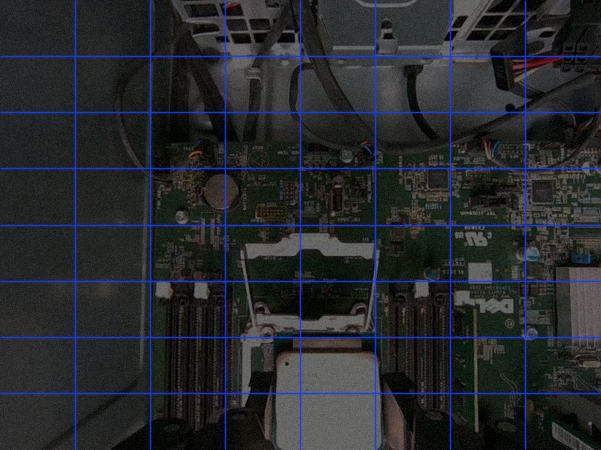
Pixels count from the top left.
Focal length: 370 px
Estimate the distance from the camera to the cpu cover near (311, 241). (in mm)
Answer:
158 mm
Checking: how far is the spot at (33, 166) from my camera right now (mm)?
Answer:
126 mm
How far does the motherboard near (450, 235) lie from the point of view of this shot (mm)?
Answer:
207 mm
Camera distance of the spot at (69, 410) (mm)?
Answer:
145 mm
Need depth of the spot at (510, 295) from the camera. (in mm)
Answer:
204 mm
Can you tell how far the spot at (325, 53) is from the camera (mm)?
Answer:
143 mm
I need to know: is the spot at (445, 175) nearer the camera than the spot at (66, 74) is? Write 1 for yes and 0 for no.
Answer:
0
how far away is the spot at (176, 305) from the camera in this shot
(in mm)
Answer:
206 mm
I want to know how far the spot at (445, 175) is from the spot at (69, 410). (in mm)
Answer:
211 mm
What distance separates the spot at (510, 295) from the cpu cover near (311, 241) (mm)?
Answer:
125 mm
